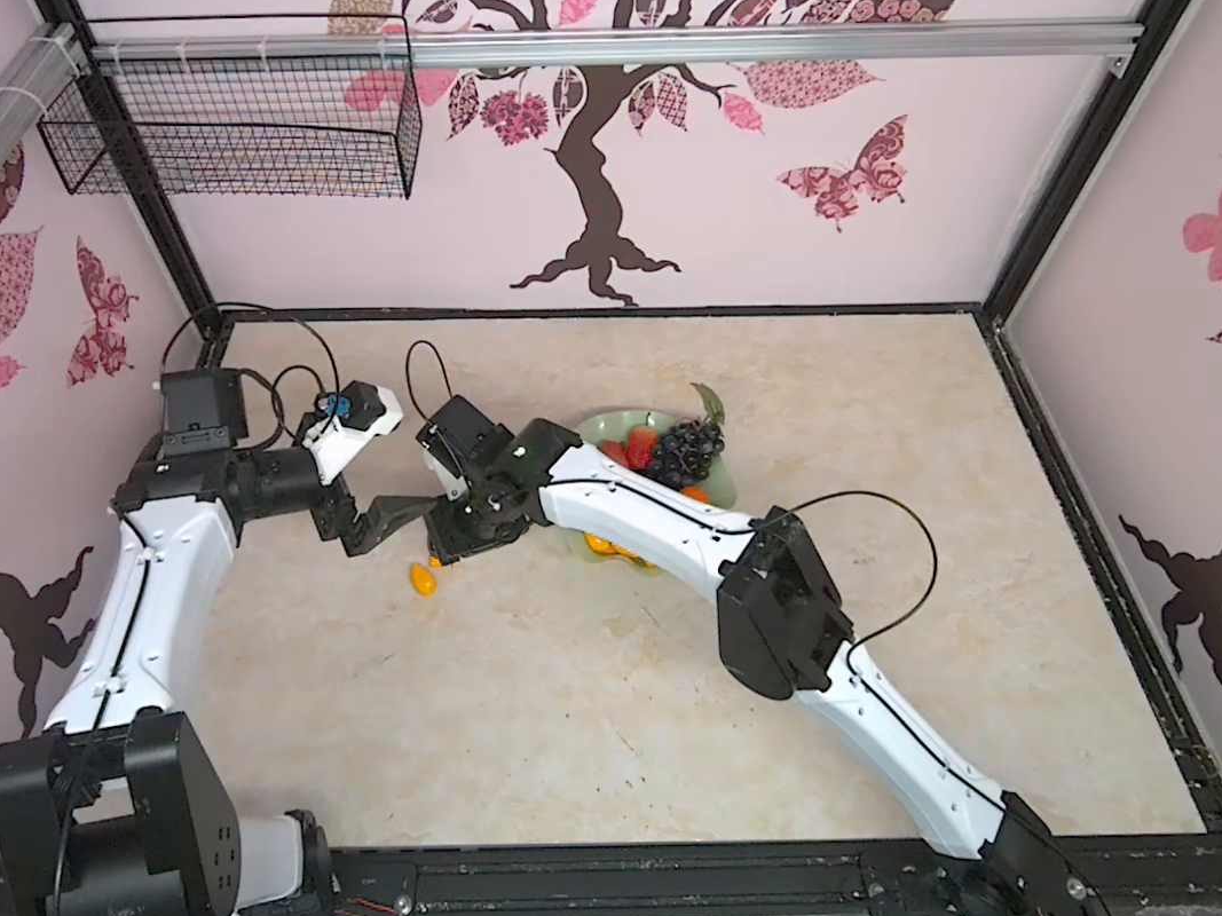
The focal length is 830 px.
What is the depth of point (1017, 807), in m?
0.674
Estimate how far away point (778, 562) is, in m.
0.670
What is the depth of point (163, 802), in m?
0.412
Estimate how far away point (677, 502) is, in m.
0.660
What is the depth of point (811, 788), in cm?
82.4
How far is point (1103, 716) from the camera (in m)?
0.871
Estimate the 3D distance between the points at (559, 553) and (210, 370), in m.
0.477
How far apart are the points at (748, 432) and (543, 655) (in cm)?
40.2
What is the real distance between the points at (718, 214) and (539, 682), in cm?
67.0
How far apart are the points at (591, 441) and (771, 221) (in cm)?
42.1
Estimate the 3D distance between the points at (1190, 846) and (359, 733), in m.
0.822
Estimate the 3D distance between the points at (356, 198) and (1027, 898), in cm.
87.5
